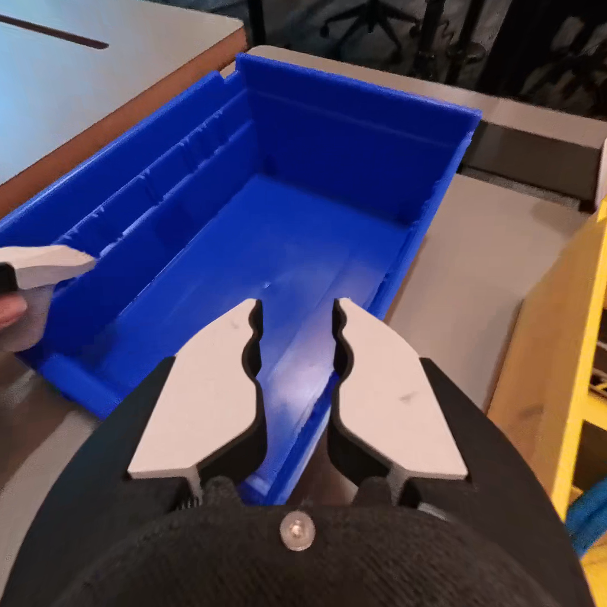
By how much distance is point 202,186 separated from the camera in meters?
0.29

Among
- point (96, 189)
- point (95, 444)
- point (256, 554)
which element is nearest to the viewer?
point (256, 554)

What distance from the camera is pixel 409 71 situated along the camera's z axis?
188.1 cm

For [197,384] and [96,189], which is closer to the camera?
[197,384]

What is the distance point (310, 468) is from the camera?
0.630 ft

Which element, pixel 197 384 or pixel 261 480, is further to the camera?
pixel 261 480

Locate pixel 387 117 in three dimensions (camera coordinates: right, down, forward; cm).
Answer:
(6.6, -14.6, 25.1)

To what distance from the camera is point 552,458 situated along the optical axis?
0.11 metres

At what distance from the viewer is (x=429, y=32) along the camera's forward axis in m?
1.47

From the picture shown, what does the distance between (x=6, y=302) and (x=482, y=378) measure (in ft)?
1.00

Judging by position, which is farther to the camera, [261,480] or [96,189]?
[96,189]

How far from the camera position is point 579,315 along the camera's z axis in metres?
0.14

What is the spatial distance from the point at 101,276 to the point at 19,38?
0.59 metres

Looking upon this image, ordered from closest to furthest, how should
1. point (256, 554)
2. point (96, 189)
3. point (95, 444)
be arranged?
point (256, 554) < point (95, 444) < point (96, 189)

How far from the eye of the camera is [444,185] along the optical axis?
0.602ft

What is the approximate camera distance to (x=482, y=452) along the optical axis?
0.07m

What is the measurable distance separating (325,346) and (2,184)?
377 millimetres

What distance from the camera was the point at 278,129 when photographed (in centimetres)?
30.7

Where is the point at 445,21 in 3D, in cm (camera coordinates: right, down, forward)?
(94.1, -187.0, 217.0)

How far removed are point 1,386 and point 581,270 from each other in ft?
1.31

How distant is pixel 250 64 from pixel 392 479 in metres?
0.33

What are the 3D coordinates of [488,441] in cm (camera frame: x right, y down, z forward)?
(4.2, 3.2, 6.8)

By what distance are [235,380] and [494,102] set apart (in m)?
0.52
